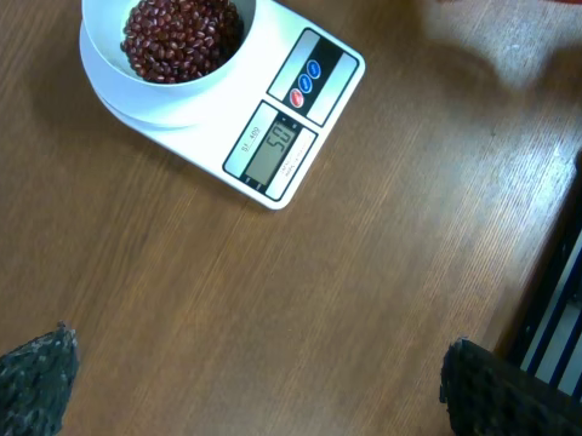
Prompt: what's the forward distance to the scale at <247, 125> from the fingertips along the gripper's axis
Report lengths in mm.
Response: about 254 millimeters

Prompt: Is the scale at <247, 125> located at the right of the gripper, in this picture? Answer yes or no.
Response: no

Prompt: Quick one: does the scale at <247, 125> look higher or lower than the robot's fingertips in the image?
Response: higher

